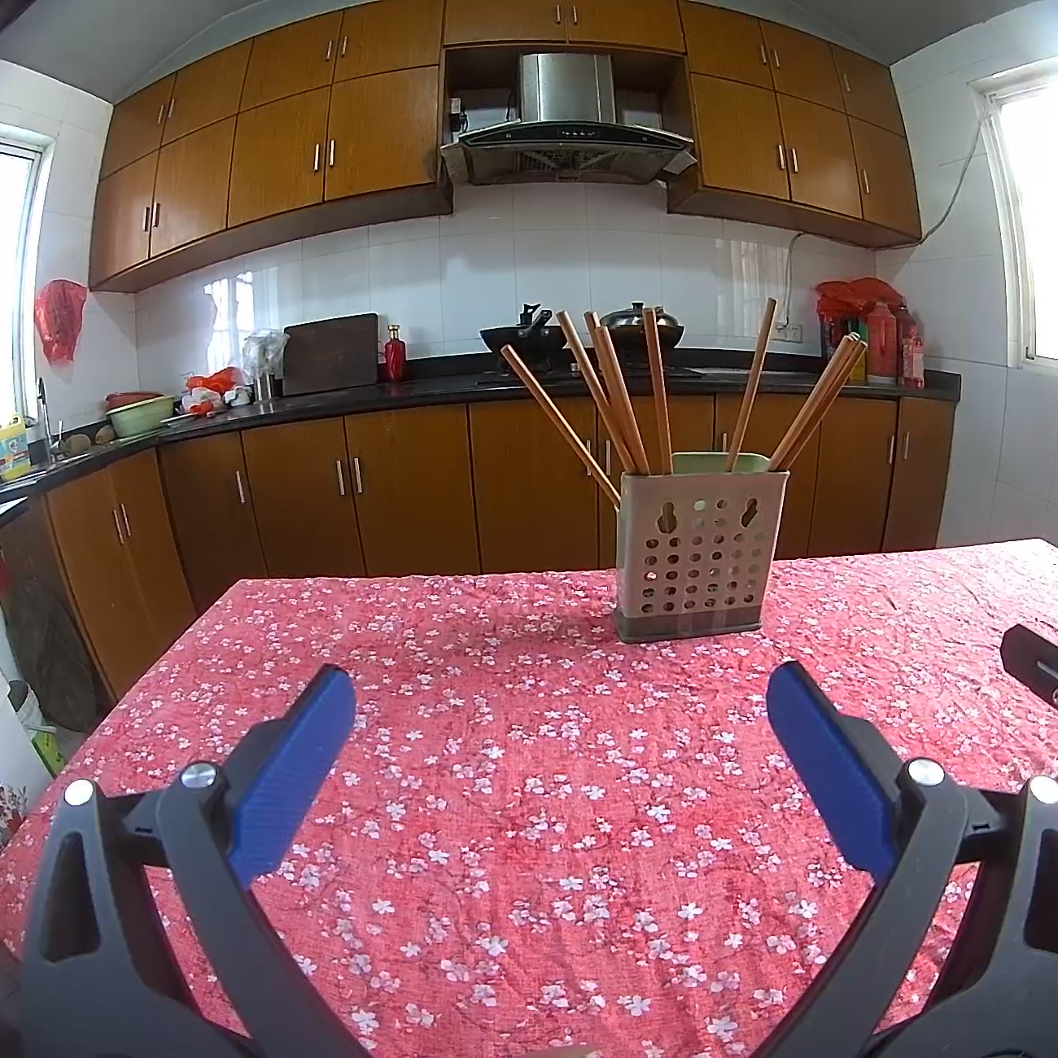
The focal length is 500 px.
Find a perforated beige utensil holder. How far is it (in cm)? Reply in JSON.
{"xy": [697, 531], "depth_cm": 37.7}
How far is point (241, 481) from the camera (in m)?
1.40
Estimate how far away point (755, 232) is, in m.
1.83
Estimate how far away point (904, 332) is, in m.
1.61
